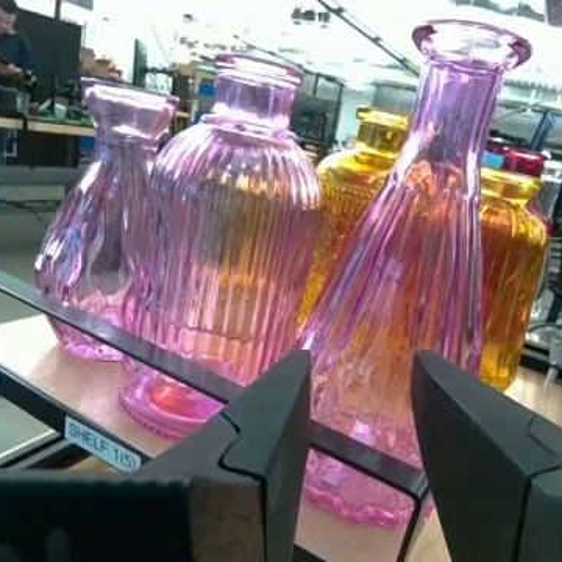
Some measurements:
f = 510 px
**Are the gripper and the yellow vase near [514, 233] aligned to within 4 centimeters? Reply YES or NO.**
NO

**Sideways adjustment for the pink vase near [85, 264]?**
Left: 10.2 centimeters

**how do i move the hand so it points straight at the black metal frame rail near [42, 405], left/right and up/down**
Left: 11.4 centimeters / down: 5.1 centimeters

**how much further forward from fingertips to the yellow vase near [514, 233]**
12.8 centimeters

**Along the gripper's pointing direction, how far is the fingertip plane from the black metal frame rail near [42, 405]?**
6.4 centimeters

